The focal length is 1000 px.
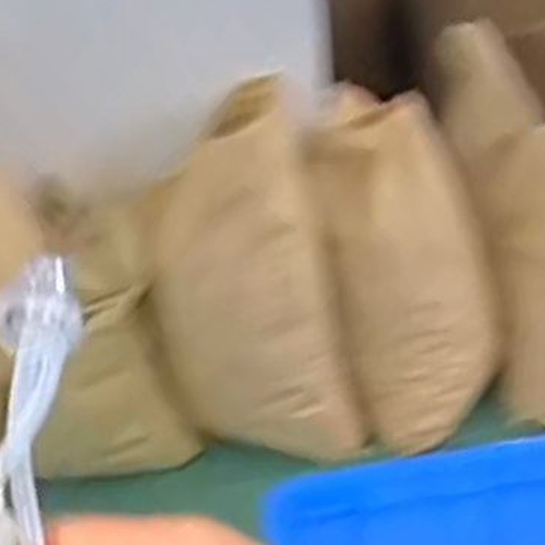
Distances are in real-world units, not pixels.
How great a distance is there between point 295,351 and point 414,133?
16.90 inches

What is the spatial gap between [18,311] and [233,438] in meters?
1.63

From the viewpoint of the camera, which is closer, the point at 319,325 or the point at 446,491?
the point at 446,491

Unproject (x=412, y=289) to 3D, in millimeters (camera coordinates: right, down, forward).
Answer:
(249, 30, 1776)

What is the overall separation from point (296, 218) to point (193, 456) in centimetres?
50.2

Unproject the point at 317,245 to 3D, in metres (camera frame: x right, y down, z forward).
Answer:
(0.080, -0.046, 1.775)

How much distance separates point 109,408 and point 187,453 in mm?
178

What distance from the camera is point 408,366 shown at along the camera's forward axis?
1812 mm

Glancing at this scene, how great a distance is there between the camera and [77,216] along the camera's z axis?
1.77 metres

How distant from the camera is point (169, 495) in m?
1.85

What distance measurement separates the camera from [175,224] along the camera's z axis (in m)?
1.72

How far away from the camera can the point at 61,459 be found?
5.826ft

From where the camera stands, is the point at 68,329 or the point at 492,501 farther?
the point at 492,501

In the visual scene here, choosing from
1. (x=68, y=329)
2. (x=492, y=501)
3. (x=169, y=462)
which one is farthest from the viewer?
(x=169, y=462)

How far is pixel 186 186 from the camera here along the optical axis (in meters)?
1.68

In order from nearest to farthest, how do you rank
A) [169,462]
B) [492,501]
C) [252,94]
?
[492,501] → [252,94] → [169,462]

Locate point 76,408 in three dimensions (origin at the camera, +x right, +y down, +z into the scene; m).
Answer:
(-0.352, 0.243, 1.777)

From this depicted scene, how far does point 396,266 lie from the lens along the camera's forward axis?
1.77m

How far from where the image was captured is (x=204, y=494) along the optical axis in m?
1.90

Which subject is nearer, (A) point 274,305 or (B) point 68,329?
(B) point 68,329

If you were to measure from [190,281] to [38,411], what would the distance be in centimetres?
151.1

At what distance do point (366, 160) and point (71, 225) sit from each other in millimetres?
525

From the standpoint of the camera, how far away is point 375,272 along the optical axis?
5.853 feet
